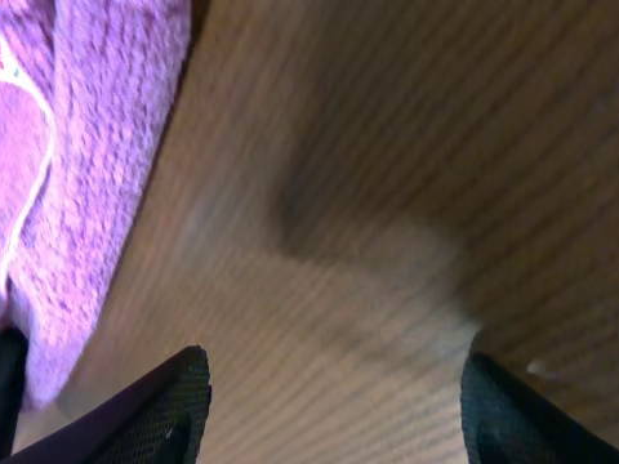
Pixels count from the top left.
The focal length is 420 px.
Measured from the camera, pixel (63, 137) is 12.9 cm away.
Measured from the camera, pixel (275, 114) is 10.7 cm away.
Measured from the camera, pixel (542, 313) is 8.1 cm away.
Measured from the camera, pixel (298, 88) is 10.1 cm away.
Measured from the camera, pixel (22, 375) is 25.4 cm away.
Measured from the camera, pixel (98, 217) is 15.1 cm away.
